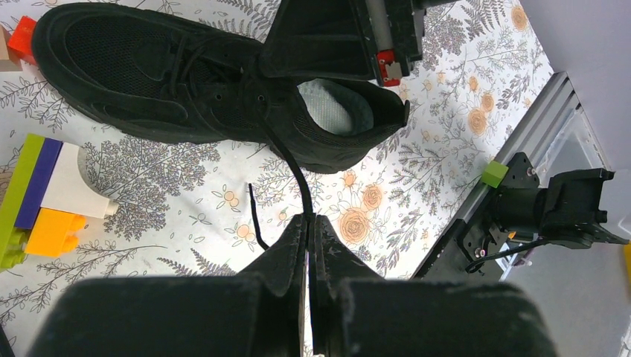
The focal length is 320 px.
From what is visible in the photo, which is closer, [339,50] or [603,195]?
[339,50]

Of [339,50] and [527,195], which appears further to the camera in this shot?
[527,195]

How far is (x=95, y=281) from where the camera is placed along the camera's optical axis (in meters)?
0.033

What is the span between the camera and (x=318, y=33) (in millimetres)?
169

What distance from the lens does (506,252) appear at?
45.6 cm

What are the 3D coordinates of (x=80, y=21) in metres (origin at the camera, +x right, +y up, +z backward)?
(-0.155, 0.105, -0.207)

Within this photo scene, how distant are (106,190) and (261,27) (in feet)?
0.700

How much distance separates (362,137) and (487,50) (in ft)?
1.176

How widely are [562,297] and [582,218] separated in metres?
0.292

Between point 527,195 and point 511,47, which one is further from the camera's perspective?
point 511,47

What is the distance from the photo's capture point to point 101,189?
10.30 inches

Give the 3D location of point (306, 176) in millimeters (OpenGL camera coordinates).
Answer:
(-12, 6, -345)

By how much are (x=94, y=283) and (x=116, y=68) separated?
22.6 cm

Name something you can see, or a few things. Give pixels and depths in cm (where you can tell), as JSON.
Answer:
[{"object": "thin black lace", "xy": [294, 169]}, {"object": "pale grey insole", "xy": [335, 106], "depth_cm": 30.4}]

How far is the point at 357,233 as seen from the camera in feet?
1.222

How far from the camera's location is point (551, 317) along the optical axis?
0.537m

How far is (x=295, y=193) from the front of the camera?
33.9cm

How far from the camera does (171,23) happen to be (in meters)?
0.232
